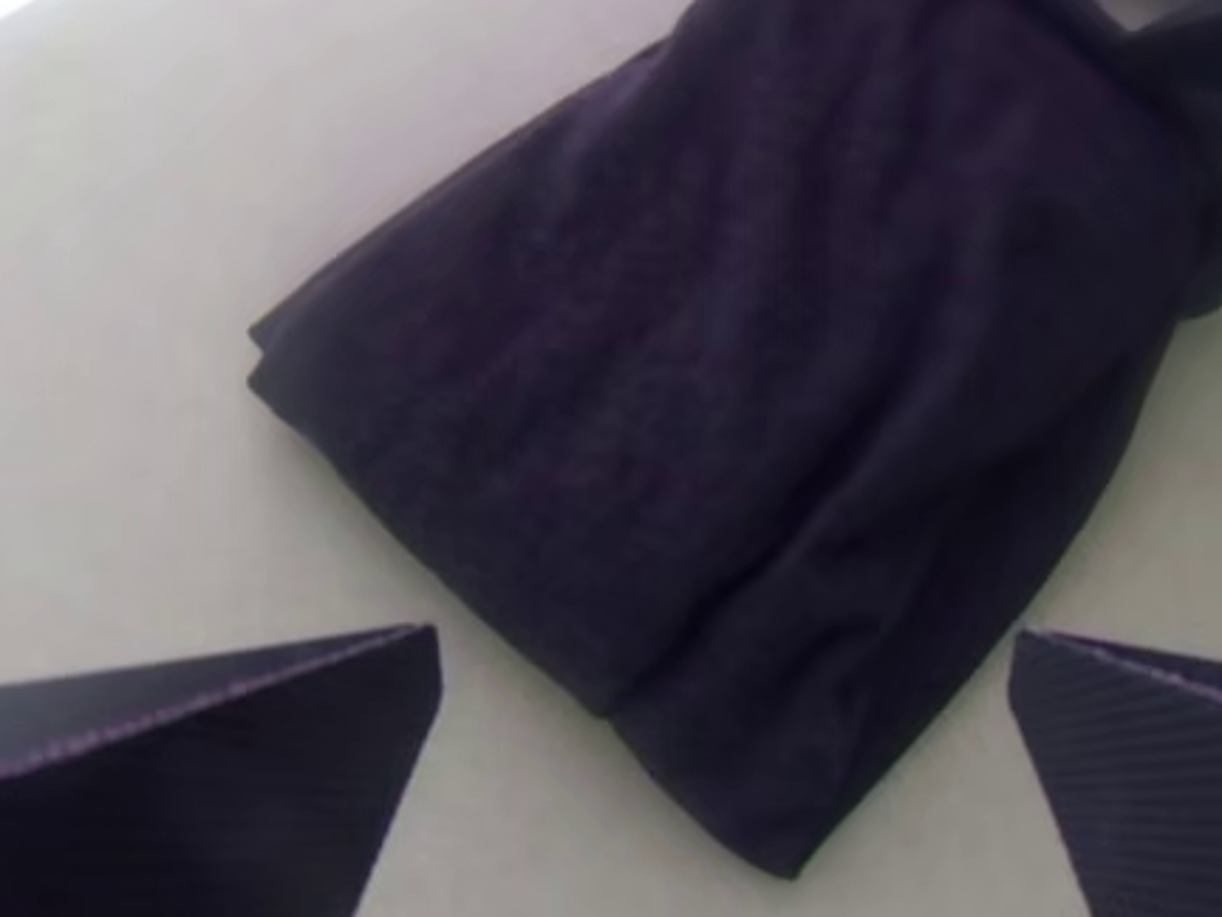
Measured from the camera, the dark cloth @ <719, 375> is 20.9 cm away.
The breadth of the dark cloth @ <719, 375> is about 17.2 cm.
